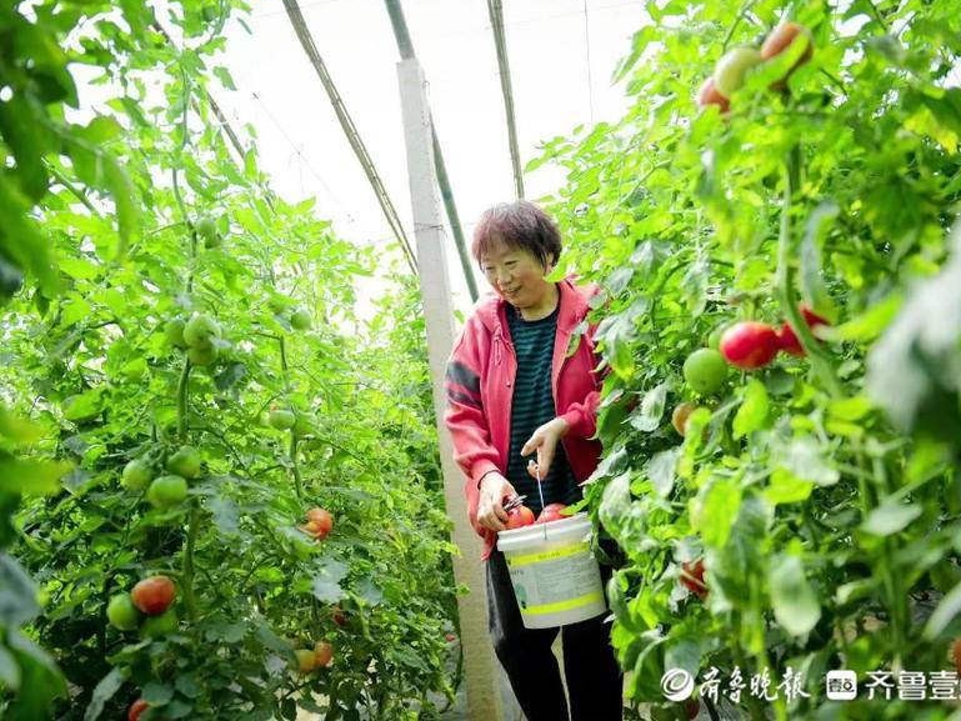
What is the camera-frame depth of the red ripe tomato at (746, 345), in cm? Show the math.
Opposite edges: (719, 345), (781, 345)
Physical size across the view ≈ 6.0 cm
Size in pixels = 781 − 719 = 62 px
Focal length ≈ 750 px
Depth = focal length × physical size / size in pixels = 750 × 6.0 / 62 = 72.6 cm
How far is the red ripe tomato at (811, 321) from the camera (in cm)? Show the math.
Opposite edges: (815, 311), (784, 351)
Physical size across the view ≈ 5.0 cm
Size in pixels = √((815 − 784)² + (351 − 311)²) = 51 px
Depth = focal length × physical size / size in pixels = 750 × 5.0 / 51 = 73.5 cm
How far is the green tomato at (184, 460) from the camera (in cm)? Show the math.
Opposite edges: (166, 462), (201, 462)
Physical size across the view ≈ 5.5 cm
Size in pixels = 201 − 166 = 35 px
Depth = focal length × physical size / size in pixels = 750 × 5.5 / 35 = 117.9 cm
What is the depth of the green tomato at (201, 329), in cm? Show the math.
Opposite edges: (182, 332), (219, 332)
Physical size across the view ≈ 5.8 cm
Size in pixels = 219 − 182 = 37 px
Depth = focal length × physical size / size in pixels = 750 × 5.8 / 37 = 117.6 cm
